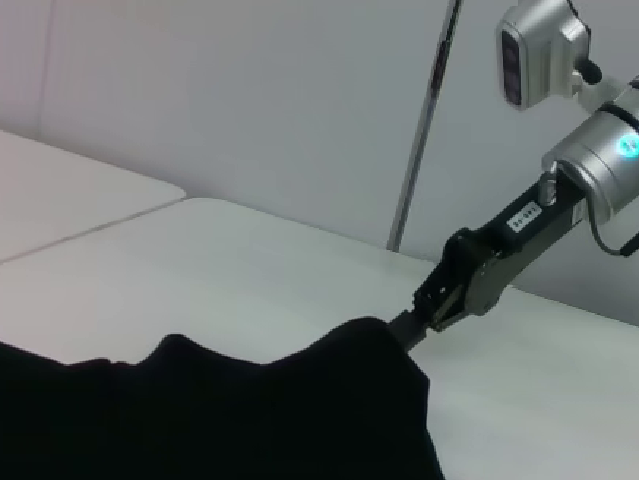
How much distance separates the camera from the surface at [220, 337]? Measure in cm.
Roughly 57.2cm.
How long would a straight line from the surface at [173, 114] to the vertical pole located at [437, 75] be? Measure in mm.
Roughly 265mm.
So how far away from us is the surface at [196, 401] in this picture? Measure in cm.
Roughly 46.0cm.
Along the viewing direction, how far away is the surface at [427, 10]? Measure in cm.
Roughly 79.9cm.
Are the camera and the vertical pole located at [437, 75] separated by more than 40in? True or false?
False.
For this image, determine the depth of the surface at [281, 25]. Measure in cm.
Roughly 84.0cm.
